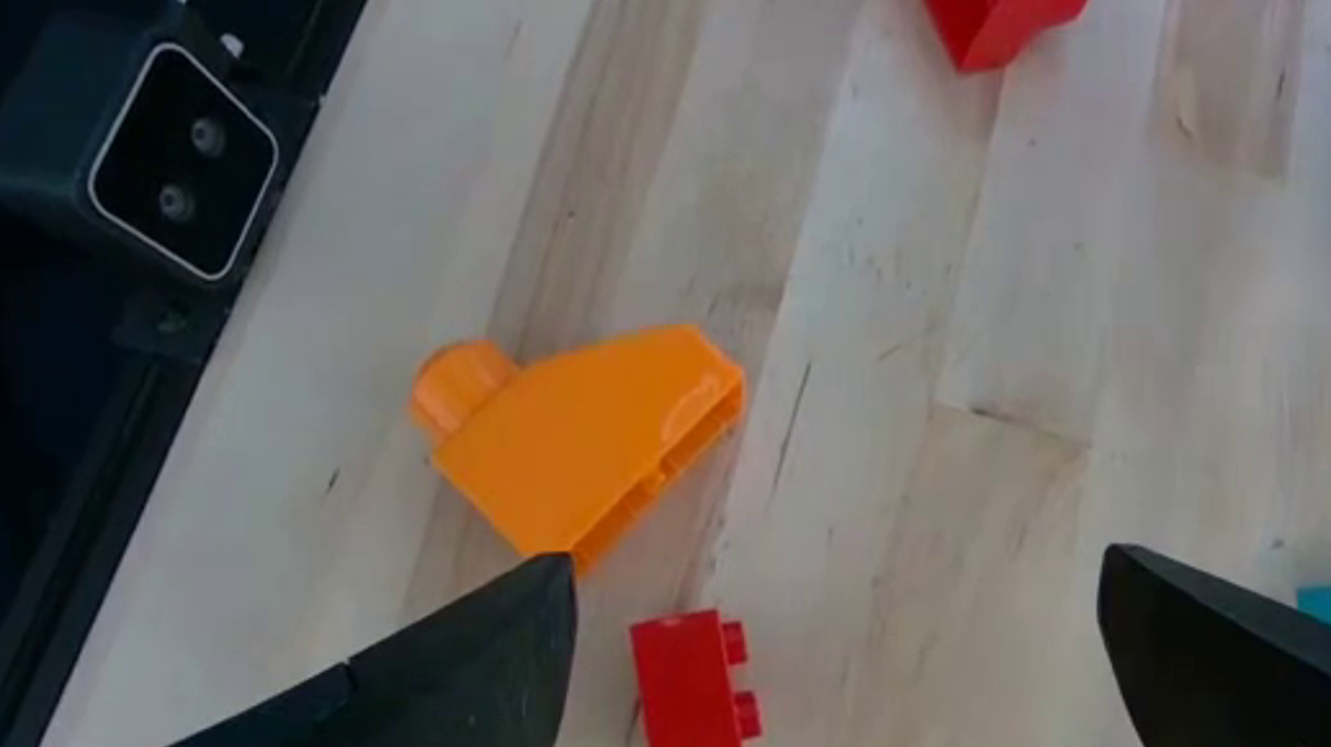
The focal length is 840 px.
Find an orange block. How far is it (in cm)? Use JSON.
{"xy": [577, 436], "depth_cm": 18.6}
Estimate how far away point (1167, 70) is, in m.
0.252
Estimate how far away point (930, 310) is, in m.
0.231
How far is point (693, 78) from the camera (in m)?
0.245
